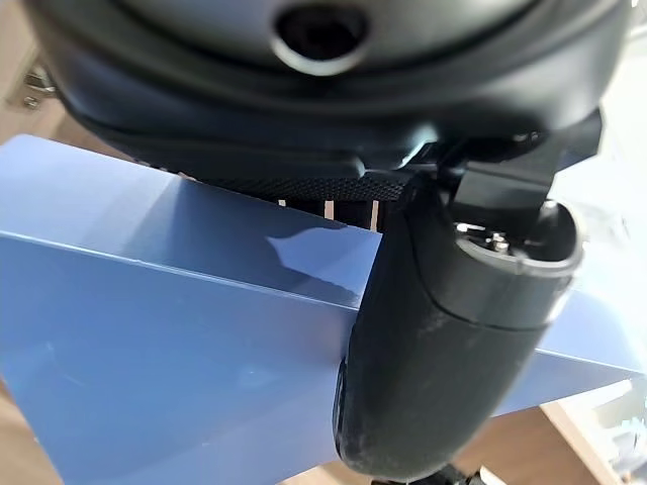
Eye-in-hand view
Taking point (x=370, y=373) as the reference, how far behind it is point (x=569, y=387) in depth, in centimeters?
5 centimeters
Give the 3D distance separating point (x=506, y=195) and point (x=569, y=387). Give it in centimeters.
11 centimeters
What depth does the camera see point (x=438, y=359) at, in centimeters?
7 centimeters
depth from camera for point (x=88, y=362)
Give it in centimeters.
10 centimeters
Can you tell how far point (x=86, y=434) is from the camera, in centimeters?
12 centimeters
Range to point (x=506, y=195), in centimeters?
6 centimeters
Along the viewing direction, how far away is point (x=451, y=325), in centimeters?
7 centimeters
